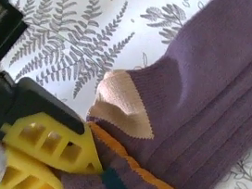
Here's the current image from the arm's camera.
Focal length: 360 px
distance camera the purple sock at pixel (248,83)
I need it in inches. The camera is 7.3 inches from the purple sock at pixel (248,83).
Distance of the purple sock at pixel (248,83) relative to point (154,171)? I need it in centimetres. Somewhere around 6.8 centimetres.
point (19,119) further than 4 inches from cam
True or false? true
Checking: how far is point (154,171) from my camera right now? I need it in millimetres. It's 195 millimetres away.
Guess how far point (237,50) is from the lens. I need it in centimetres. It's roughly 19.3 centimetres from the lens.
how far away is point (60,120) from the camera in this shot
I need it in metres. Close to 0.167 metres.
